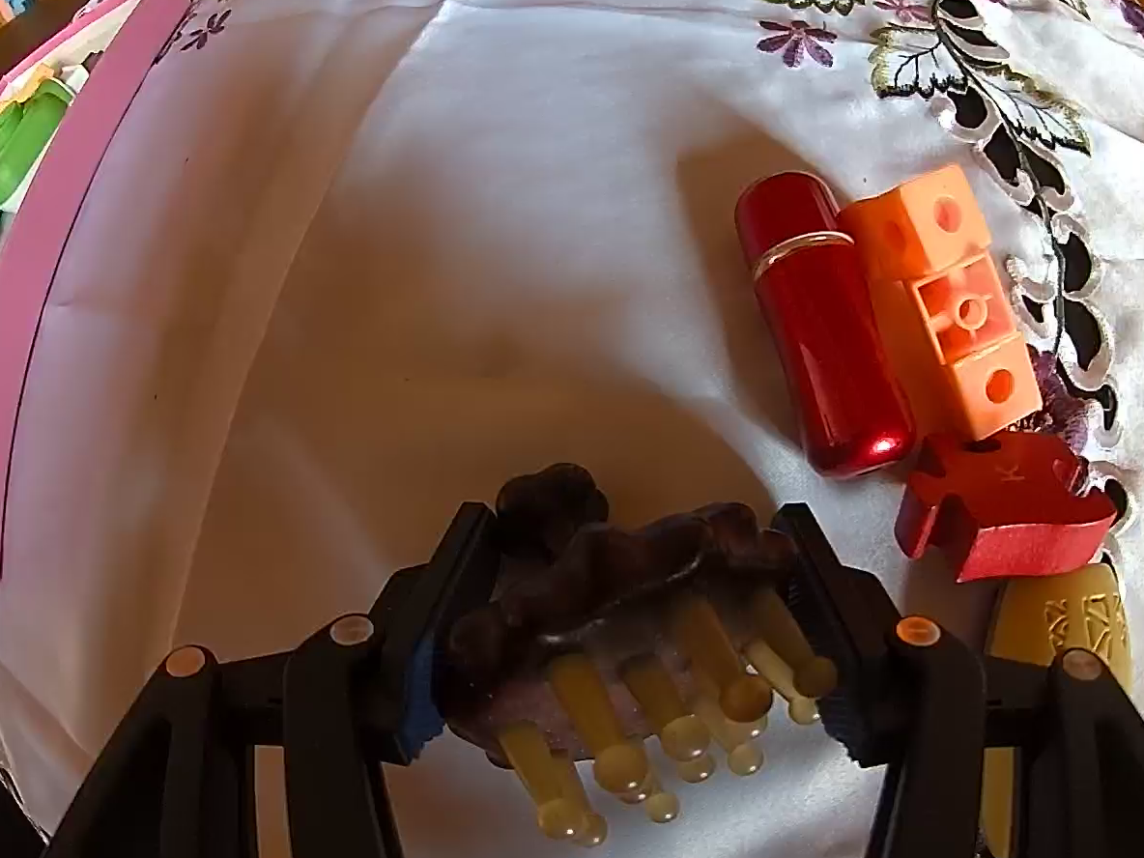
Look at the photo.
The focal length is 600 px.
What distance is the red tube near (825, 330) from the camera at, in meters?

0.122 m

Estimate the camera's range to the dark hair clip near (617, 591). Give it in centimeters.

8.3 cm

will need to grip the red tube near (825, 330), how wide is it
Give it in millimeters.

23 mm

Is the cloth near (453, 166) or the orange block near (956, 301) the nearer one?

the orange block

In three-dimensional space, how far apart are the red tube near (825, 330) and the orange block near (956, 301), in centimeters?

3.1 cm

